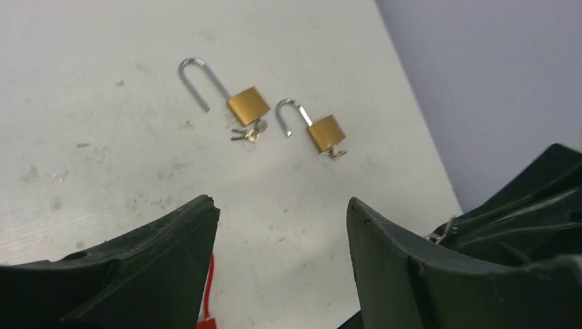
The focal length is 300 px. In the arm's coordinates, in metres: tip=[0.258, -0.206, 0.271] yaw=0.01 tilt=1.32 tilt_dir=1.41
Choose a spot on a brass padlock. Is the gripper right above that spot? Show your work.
Brass padlock: at (326, 133)
Going straight down, the gripper lands at: (166, 249)
Offset right in the picture ~ 0.232 m
Offset up in the picture ~ 0.213 m
Picture right, in the arm's axes = (cos(yaw), sin(yaw)) = (cos(0.01), sin(0.01)) = (1.000, 0.010)
Picture up, in the arm's axes = (-sin(yaw), cos(yaw)) = (-0.010, 1.000)
Move = offset right * picture right + offset up * picture up = 0.232 * (1.000, 0.010) + 0.213 * (-0.010, 1.000) = (0.230, 0.215) m
New position = tip + move = (0.258, -0.206) + (0.230, 0.215) = (0.488, 0.009) m
Distance to move = sqrt(0.230**2 + 0.215**2) = 0.315 m
Lined up (within 0.02 m)? 0.315 >= 0.02, so no
